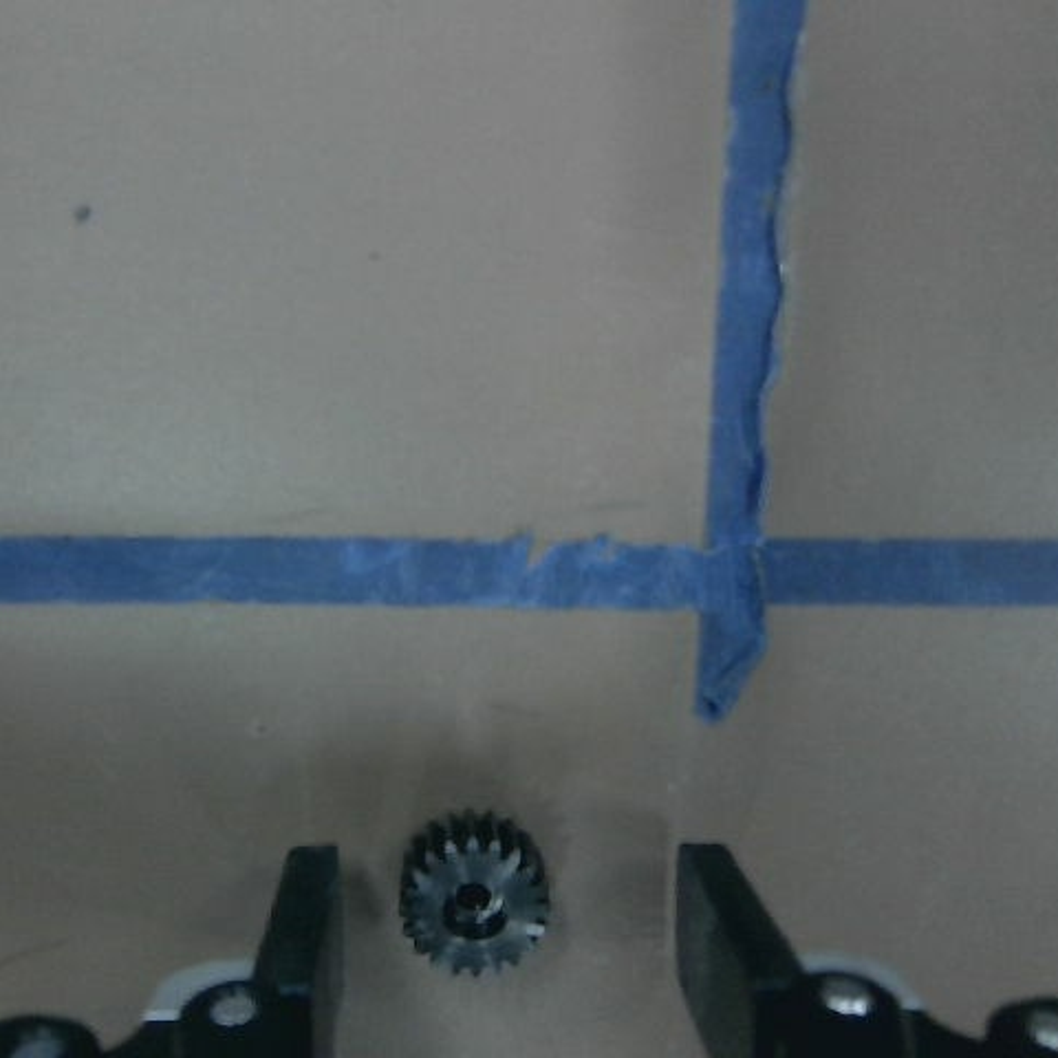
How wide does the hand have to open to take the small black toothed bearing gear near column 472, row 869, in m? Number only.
0.022

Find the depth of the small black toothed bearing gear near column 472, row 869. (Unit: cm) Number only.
15.0

